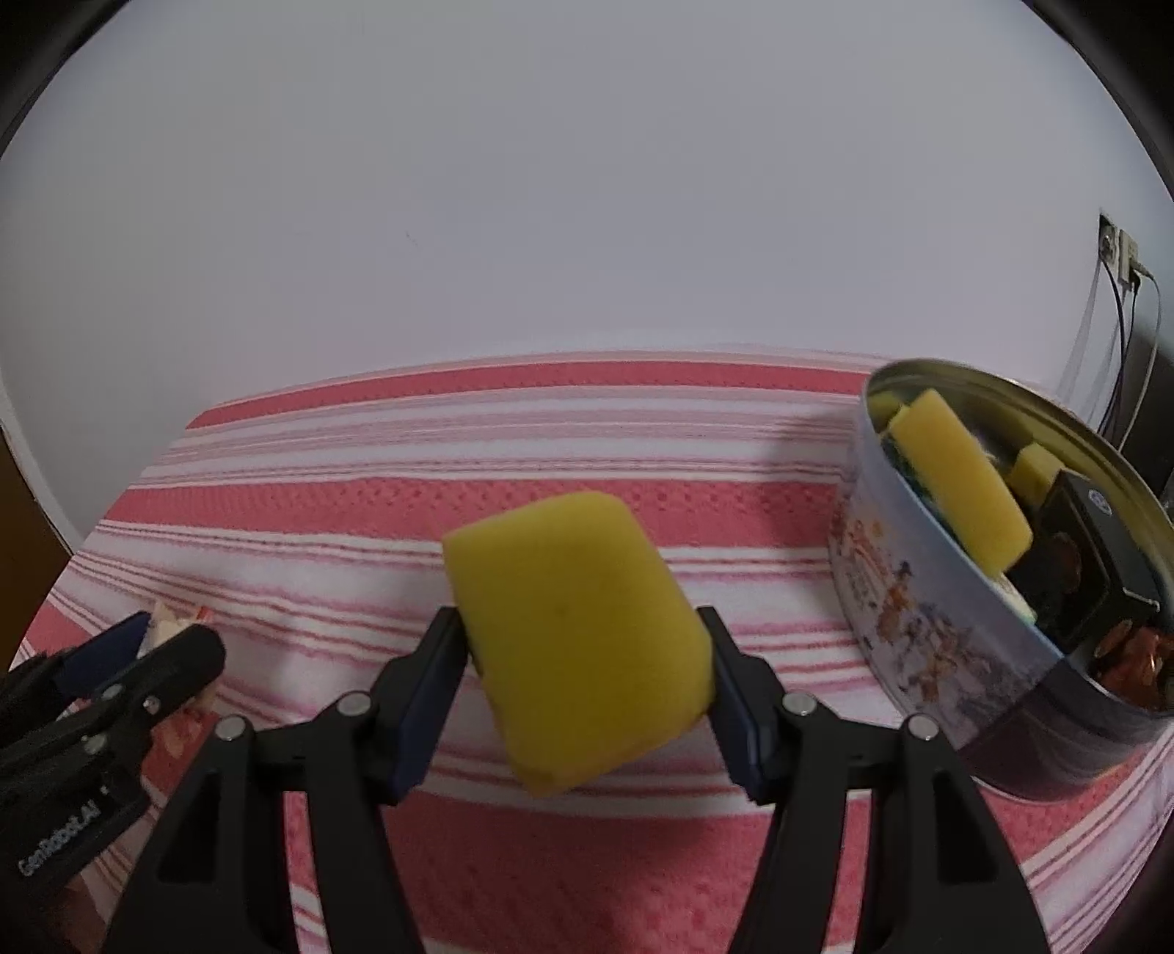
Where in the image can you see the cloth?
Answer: (442, 454)
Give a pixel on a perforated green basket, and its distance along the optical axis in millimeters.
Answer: No perforated green basket visible
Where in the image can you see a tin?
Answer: (917, 624)
